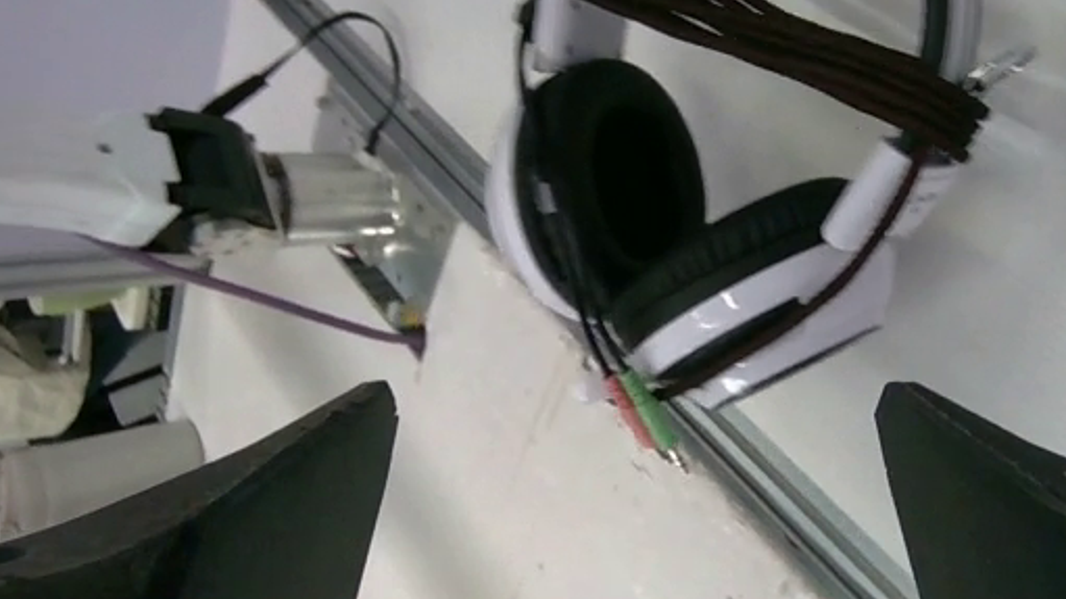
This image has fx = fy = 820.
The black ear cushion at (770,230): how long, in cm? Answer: About 8.8 centimeters.
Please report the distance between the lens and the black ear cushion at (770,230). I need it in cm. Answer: About 25.2 centimeters.
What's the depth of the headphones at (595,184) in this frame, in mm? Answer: About 290 millimeters.
